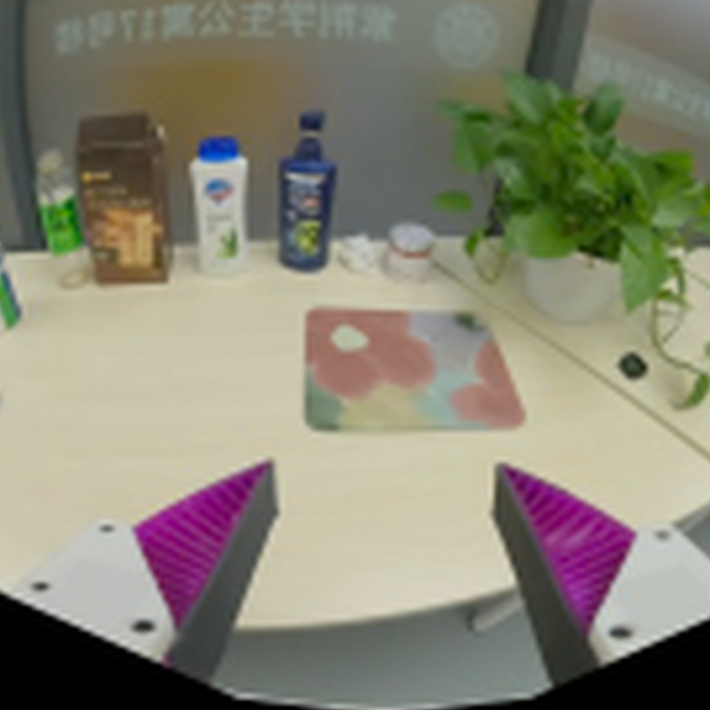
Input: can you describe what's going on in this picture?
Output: a gripper with two purple-ribbed fingers is reaching out, with nothing held between them. ahead of it there's a colorful flower-patterned mat, with a row of bottles, a brown box and a small jar behind it. a leafy green plant in a white pot sits on the right.
Input: Estimate the real-world distance between the dark blue bottle at x=307, y=191 and the white bottle at x=223, y=202.
Output: It comes to 118 millimetres.
Input: Tell me the distance from the camera to the brown box at x=128, y=197.
Output: Roughly 537 millimetres.
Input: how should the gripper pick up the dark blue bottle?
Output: grip it around the body, keep it upright
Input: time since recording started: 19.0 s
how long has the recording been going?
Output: 19.0 s
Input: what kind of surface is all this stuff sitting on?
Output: a pale wooden table
Input: From this vantage point, how far off is the white pot at x=581, y=276?
Output: The white pot at x=581, y=276 sits about 590 millimetres away.
